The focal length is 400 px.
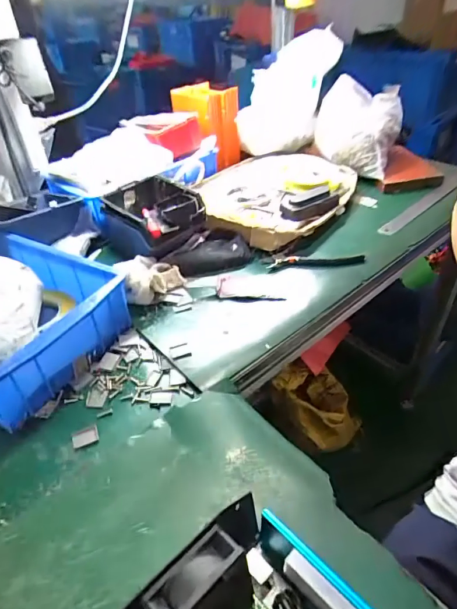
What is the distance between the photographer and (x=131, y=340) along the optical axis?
1.648ft

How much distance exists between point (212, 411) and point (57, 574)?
0.601 ft

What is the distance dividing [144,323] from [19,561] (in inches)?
10.94

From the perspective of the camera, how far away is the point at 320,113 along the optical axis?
0.813 m

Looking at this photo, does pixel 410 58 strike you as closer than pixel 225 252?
No

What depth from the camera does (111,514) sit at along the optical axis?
1.114ft

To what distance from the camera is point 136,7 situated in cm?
196.1

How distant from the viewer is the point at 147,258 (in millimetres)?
593

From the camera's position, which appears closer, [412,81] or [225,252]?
[225,252]

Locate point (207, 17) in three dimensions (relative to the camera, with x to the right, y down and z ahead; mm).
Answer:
(-124, -1679, 2333)

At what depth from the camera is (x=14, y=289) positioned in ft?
1.588

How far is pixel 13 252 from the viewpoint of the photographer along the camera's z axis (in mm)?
566

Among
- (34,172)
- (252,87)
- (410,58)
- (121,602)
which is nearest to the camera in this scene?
(121,602)

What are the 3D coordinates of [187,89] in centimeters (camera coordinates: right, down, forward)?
(-8.1, -43.0, 80.0)

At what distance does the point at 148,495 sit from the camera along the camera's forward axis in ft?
1.147

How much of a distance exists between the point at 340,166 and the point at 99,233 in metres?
0.469

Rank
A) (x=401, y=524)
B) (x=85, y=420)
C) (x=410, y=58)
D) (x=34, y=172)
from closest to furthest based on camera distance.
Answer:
(x=85, y=420) → (x=401, y=524) → (x=34, y=172) → (x=410, y=58)

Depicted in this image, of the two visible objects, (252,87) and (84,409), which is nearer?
(84,409)

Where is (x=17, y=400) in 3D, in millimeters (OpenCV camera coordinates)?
(-208, 95, 394)

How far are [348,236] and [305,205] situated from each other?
0.088 m

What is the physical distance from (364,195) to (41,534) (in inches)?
27.61

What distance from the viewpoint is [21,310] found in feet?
1.556

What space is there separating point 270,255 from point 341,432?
72.8cm
